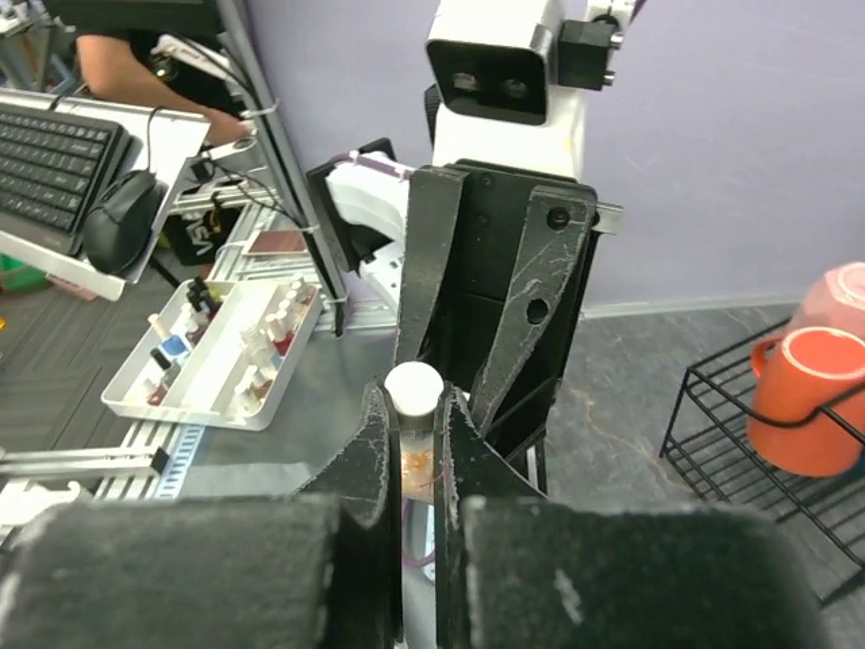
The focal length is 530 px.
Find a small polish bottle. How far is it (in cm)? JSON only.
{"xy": [172, 345], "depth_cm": 82.3}
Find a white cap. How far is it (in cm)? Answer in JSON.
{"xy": [415, 386], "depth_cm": 13.7}
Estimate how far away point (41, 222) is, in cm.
54.4
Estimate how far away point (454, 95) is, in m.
0.20
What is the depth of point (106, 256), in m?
0.47
